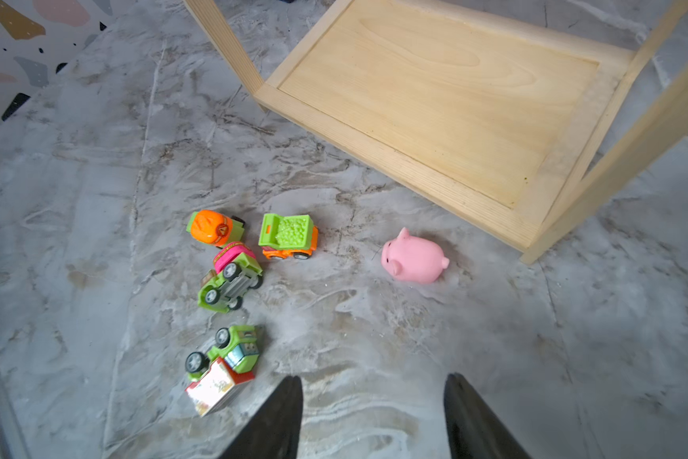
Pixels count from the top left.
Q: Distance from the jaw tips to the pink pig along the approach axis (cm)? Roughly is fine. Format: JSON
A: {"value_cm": 10}
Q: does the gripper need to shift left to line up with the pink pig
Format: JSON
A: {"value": false}
